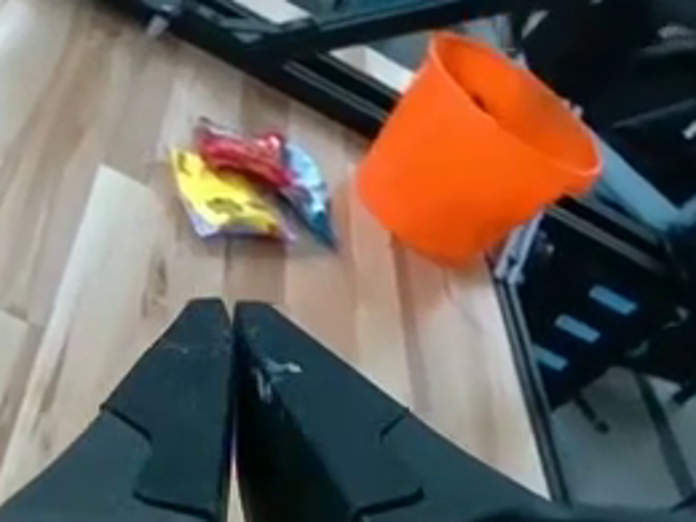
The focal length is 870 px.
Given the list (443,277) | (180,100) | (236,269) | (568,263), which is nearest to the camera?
(236,269)

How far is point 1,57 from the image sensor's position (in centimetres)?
51.8

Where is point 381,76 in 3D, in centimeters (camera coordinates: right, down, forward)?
(2.8, -16.7, 79.5)

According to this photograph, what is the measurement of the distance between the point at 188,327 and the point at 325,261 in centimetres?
48.9

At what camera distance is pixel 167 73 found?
0.624 metres

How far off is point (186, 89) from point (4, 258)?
0.831ft

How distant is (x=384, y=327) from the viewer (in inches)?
22.52

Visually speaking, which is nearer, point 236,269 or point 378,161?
point 236,269

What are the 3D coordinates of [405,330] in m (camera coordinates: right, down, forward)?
(0.034, 0.044, 0.584)

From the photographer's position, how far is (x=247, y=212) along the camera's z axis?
1.782ft

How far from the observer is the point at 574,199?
85.8 cm

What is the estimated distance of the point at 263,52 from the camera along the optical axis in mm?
692

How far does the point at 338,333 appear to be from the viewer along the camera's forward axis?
1.764 feet

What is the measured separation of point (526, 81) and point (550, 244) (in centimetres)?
17.2

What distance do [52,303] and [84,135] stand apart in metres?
0.146

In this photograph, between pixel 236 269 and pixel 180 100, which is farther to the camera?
pixel 180 100

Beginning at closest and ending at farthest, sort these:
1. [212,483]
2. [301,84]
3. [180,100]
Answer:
[212,483]
[180,100]
[301,84]

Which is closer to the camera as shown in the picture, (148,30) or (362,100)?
(148,30)

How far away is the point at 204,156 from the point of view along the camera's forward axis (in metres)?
0.565

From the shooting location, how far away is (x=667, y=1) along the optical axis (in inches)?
21.02

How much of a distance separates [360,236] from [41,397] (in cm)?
30.4

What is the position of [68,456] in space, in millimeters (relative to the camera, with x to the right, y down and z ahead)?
(-21, 15, 64)

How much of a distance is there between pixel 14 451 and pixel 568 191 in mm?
443
